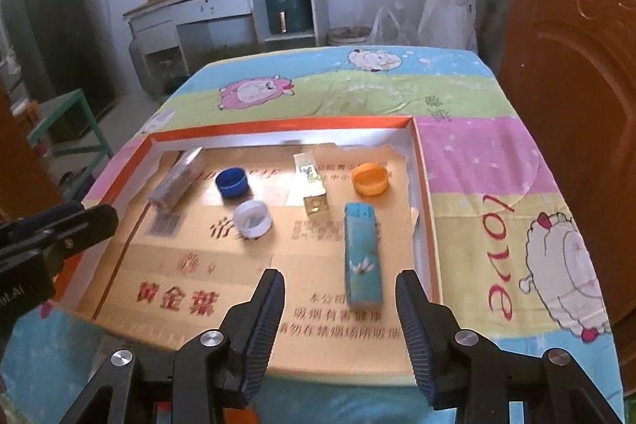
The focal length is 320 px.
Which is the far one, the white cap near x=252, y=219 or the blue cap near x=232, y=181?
blue cap
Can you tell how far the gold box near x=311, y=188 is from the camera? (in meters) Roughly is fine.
0.25
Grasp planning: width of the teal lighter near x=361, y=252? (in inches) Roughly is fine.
1
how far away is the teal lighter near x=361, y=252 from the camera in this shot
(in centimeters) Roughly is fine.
21
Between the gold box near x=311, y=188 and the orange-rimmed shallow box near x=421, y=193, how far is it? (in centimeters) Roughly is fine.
8
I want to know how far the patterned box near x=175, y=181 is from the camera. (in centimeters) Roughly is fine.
27
